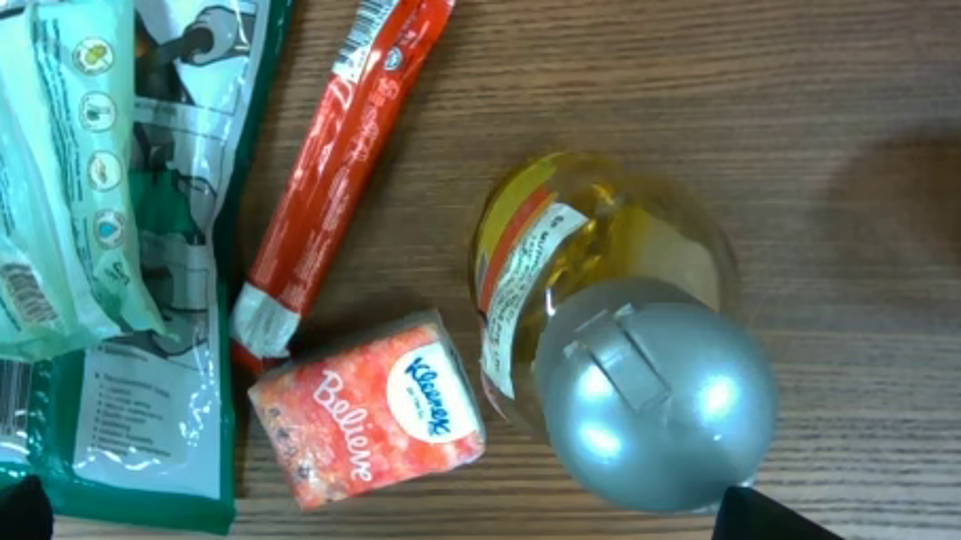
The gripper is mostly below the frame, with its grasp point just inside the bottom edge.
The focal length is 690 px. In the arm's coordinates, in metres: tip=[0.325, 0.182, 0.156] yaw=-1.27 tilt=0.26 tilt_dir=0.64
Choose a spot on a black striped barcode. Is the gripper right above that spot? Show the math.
Black striped barcode: at (379, 1)
Going straight down, the gripper lands at: (423, 277)
Error right in the image ≈ -0.016 m
Error up in the image ≈ 0.098 m
Image right, in the arm's axes = (cos(yaw), sin(yaw)) = (cos(-1.27), sin(-1.27)) = (0.296, -0.955)
Image up, in the arm's axes = (-sin(yaw), cos(yaw)) = (0.955, 0.296)
Move = error right × image right + error up × image up = -0.016 × (0.296, -0.955) + 0.098 × (0.955, 0.296) = (0.089, 0.044) m
Goal = tip + move = (0.325, 0.182) + (0.089, 0.044) = (0.414, 0.226) m
Length of the move = √(0.089² + 0.044²) = 0.099 m
Lined up (within 0.02 m)? 0.099 ≥ 0.02, so no
